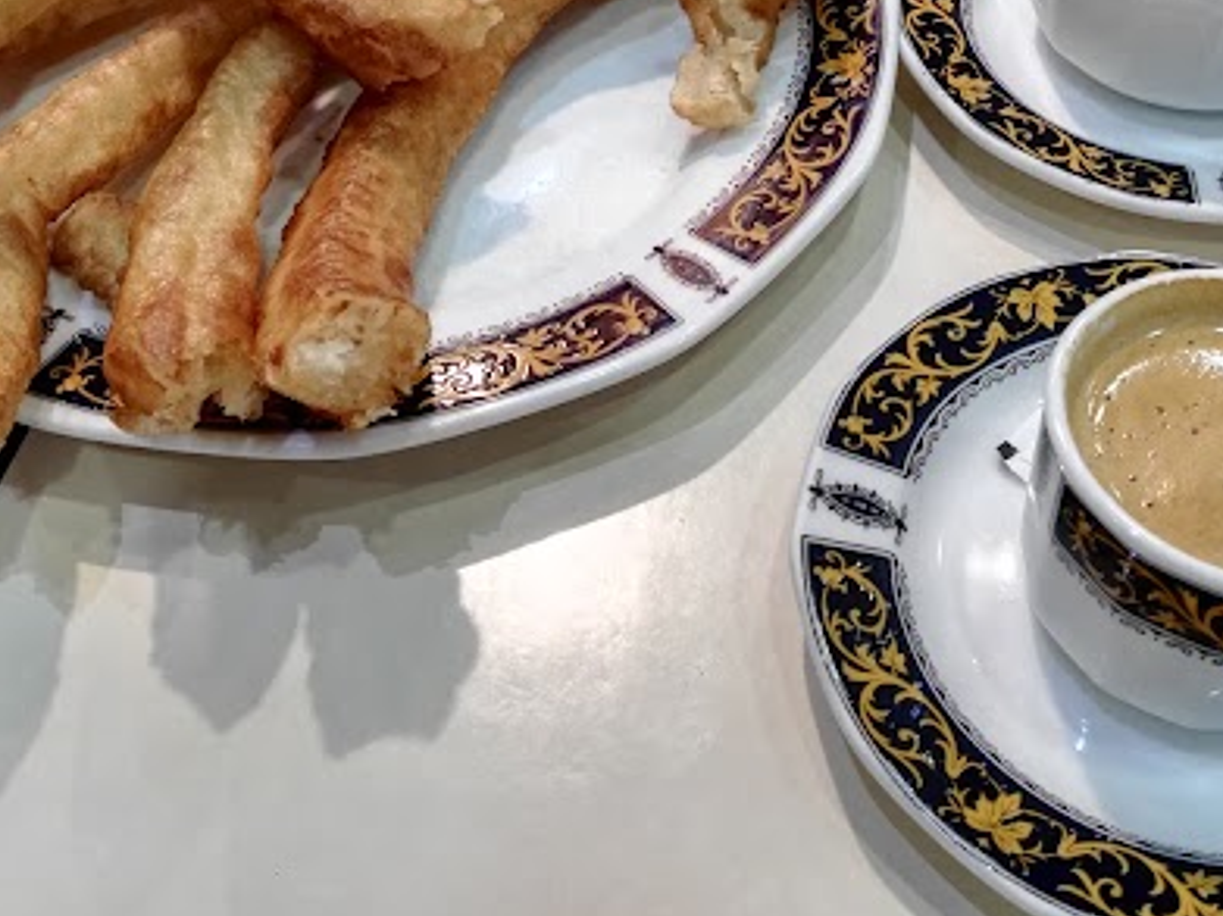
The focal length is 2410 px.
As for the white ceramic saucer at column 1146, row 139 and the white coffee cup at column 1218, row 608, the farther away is the white ceramic saucer.
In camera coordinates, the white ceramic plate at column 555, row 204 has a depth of 54.4 centimeters.
